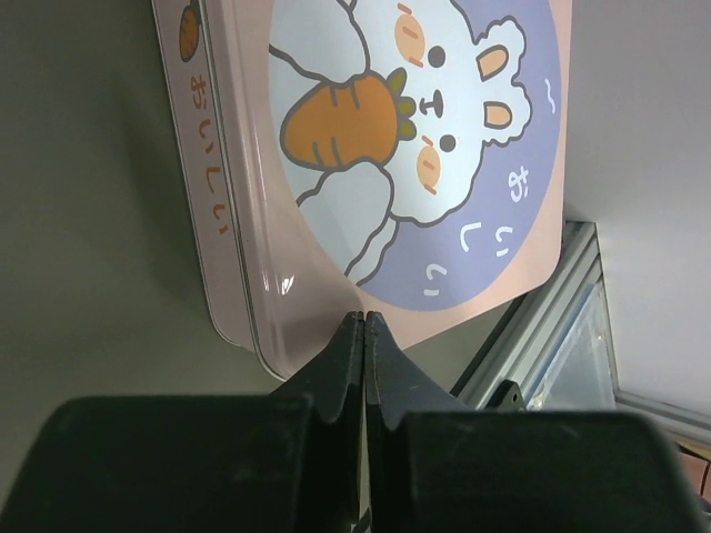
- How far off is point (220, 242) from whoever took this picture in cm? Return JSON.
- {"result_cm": 14.3}
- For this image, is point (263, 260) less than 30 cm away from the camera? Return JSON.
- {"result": true}
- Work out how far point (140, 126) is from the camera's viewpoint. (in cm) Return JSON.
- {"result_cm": 14.8}
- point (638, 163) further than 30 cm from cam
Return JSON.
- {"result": true}
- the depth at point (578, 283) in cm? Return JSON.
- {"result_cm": 45.5}
